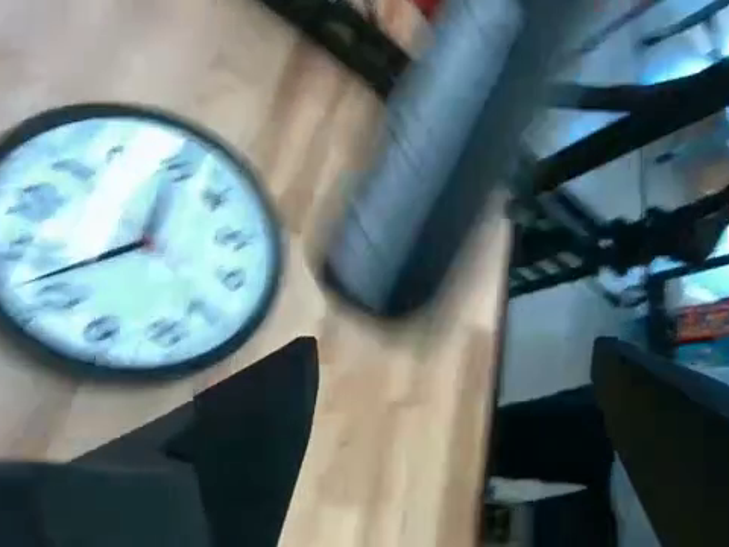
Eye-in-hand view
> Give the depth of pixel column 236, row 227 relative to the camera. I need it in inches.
16 inches
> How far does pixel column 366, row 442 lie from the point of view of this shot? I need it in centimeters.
48 centimeters
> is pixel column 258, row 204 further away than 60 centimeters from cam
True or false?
False
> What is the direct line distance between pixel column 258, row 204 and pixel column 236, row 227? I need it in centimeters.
3 centimeters
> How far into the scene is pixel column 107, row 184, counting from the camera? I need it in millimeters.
368 millimeters
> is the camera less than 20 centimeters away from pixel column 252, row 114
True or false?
False
